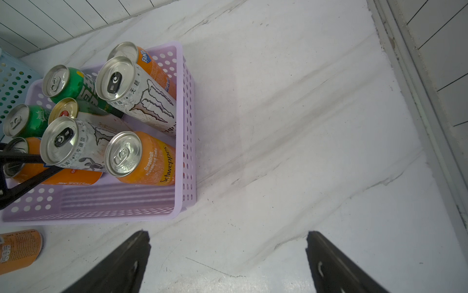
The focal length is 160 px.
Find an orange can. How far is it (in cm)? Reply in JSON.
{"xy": [139, 158], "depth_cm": 19.6}
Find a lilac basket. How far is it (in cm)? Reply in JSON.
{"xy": [111, 200], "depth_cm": 32.2}
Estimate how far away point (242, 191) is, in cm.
27.0
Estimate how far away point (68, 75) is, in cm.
26.0
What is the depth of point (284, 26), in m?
0.324
